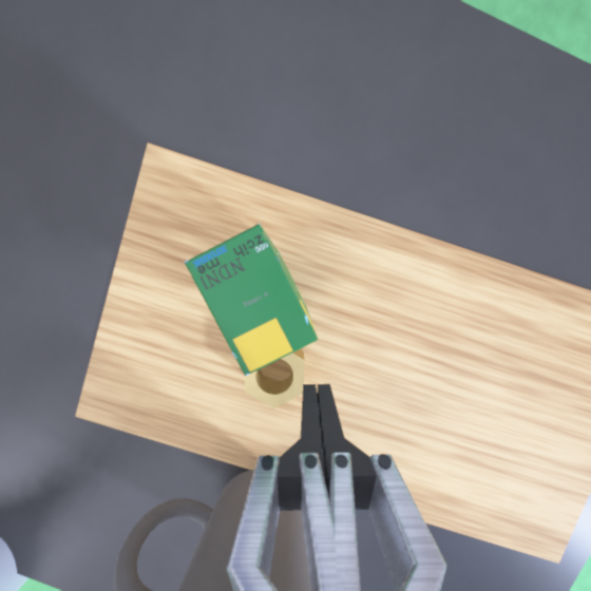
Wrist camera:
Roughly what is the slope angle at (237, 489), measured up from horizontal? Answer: Approx. 84°
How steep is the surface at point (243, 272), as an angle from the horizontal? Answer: Approx. 0°
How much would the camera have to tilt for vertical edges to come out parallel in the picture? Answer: Approx. 85°
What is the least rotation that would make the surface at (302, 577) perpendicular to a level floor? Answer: Approx. 2°
